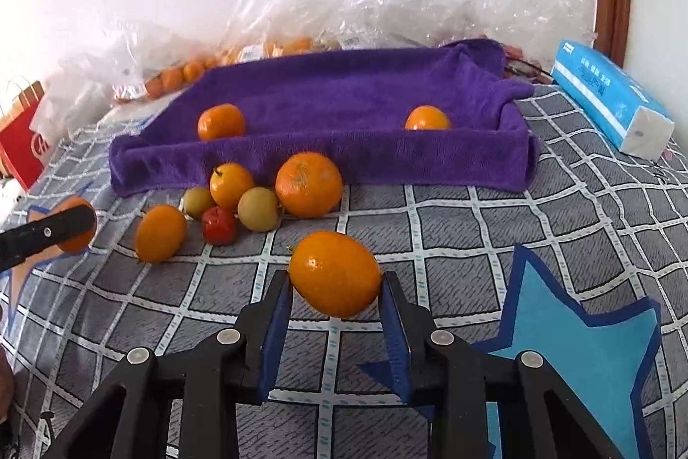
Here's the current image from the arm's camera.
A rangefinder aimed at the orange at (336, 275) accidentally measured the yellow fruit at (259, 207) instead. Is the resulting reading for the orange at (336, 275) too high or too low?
too high

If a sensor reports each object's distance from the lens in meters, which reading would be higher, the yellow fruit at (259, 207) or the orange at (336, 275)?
the yellow fruit

